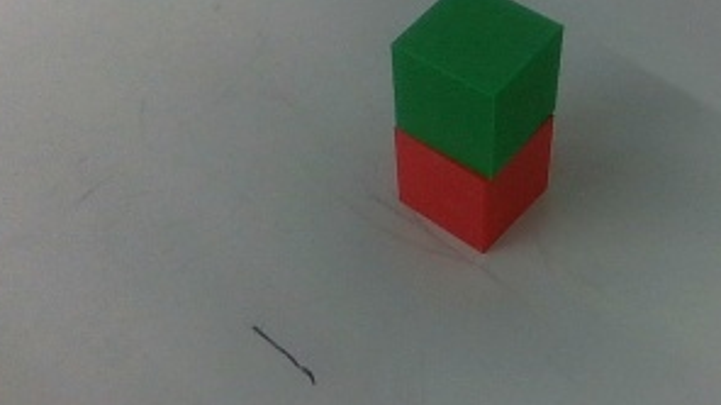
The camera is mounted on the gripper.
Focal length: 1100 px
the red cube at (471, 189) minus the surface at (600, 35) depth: -0.120 m
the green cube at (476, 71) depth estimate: 0.418 m
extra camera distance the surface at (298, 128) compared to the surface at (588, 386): 0.094 m
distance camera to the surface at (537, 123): 0.459 m
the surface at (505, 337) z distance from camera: 0.472 m
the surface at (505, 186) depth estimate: 0.474 m
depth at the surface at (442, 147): 0.461 m
